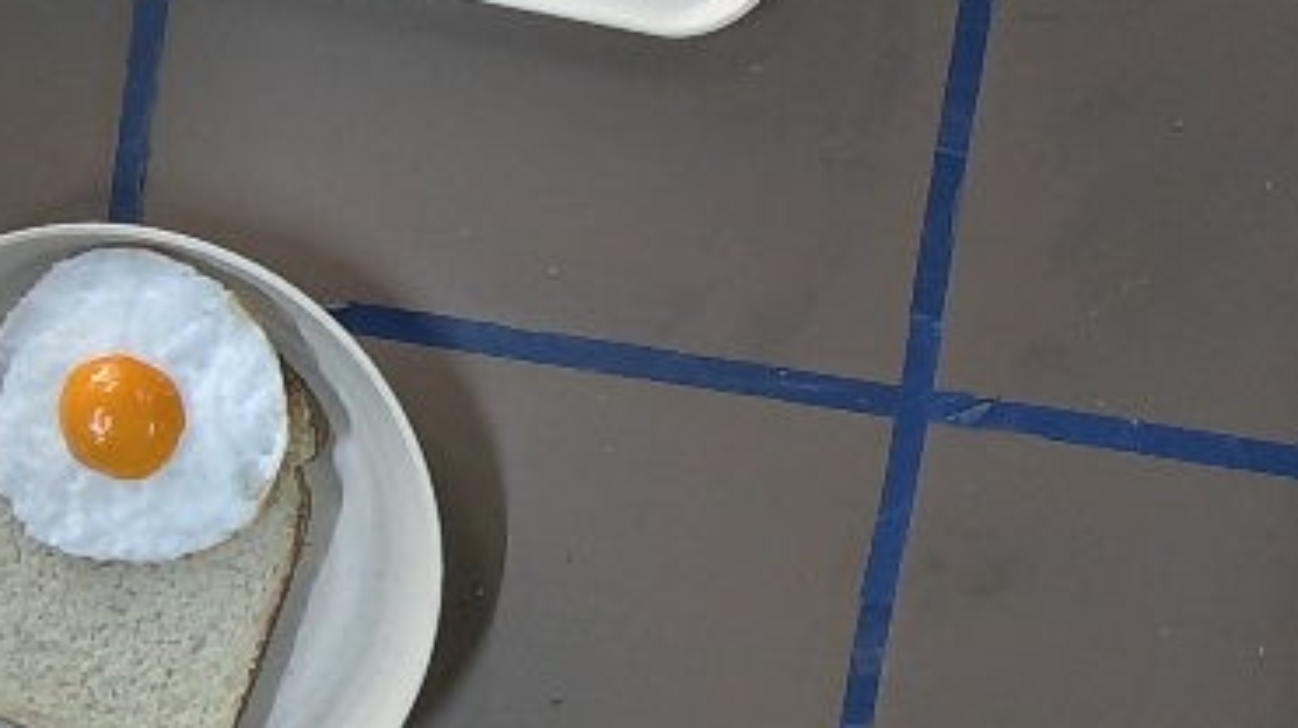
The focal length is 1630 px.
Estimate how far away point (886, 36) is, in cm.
48.3
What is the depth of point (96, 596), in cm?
48.4
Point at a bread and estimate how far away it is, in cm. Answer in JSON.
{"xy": [127, 663], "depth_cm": 48.6}
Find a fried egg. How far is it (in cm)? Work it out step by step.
Location: (127, 383)
Opposite edges: (117, 251), (145, 558)
Apparent size = √((145 - 117)² + (558 - 251)²) = 308 px
Actual size ≈ 8.9 cm
Depth = focal length × actual size / apparent size = 1630 × 8.9 / 308 = 47.1 cm
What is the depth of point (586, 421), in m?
0.497
